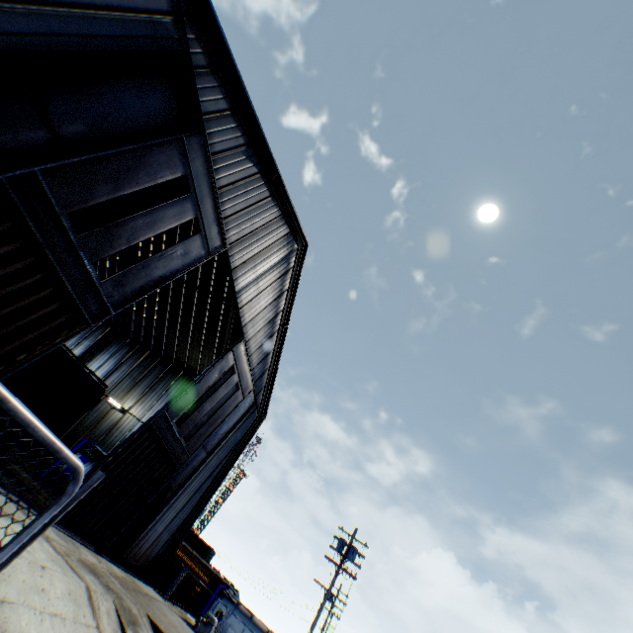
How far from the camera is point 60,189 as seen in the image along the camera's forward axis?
823 cm

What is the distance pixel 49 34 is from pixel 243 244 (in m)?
9.02

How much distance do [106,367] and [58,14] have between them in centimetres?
2682

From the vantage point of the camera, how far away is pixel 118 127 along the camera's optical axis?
372 inches

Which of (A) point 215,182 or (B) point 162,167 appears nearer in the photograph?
(B) point 162,167

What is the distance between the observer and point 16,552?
191cm

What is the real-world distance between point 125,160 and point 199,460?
630 inches

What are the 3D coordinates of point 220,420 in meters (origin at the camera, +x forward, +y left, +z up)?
(18.69, 5.69, -6.16)

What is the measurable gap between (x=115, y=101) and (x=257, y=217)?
7.13 meters

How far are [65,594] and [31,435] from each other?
8.42 meters

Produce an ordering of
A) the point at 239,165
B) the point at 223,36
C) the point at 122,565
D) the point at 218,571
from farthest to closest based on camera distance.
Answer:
the point at 218,571
the point at 122,565
the point at 239,165
the point at 223,36

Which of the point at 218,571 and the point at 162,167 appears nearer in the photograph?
the point at 162,167

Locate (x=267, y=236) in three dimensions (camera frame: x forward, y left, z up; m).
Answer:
(16.72, 2.59, 4.21)

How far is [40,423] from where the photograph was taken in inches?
69.4

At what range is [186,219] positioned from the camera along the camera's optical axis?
11.8 metres

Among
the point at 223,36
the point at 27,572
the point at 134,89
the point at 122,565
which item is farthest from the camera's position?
the point at 122,565

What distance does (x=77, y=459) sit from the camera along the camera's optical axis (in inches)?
80.7

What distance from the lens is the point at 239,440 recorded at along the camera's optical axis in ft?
72.5

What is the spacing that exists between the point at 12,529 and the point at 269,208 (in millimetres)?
14404

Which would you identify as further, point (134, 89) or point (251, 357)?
point (251, 357)

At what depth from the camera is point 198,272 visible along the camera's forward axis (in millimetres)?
24641

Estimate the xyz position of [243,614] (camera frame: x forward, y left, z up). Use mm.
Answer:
(24625, 5656, -23201)

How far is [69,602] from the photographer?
7352mm
